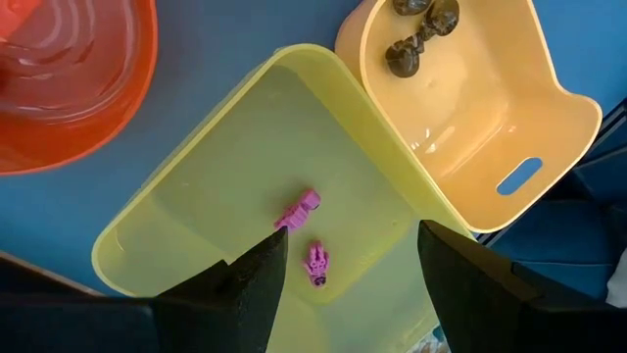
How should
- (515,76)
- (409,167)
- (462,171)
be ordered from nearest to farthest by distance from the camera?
(409,167), (515,76), (462,171)

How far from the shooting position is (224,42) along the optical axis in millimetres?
163

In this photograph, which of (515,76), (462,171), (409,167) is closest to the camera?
(409,167)

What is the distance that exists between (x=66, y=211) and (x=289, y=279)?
0.146m

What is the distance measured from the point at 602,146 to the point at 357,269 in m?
0.247

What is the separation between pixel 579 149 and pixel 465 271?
0.567 feet

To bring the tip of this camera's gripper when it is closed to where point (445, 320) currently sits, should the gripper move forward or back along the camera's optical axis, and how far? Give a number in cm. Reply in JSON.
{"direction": "back", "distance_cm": 2.2}

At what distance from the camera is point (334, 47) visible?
0.180 meters

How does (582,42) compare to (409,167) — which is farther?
(582,42)

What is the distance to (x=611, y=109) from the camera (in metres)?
0.273

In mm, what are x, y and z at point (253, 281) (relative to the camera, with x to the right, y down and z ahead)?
(-14, 22, 69)

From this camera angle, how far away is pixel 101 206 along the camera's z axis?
0.179 meters

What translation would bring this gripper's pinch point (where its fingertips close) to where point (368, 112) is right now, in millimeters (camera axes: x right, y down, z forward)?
(12, -48, 25)

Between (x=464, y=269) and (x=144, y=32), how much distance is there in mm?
148

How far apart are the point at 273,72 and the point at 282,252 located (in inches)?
4.51

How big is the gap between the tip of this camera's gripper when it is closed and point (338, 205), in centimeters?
11.4

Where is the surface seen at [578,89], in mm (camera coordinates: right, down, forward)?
(211, -72, 252)

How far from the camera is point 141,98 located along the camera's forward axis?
121mm

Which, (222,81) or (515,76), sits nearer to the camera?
(222,81)

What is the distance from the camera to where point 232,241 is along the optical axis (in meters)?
0.210

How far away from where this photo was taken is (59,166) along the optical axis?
12.1 cm

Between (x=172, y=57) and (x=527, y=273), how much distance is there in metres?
0.170

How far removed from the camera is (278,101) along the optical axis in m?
0.182

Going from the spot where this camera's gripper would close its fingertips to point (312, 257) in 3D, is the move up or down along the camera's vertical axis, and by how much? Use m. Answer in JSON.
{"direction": "down", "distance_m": 0.035}

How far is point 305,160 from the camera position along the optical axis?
202mm

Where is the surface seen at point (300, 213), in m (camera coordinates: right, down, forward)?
(-0.010, 0.021, 0.199)

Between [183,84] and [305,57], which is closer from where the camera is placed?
[305,57]
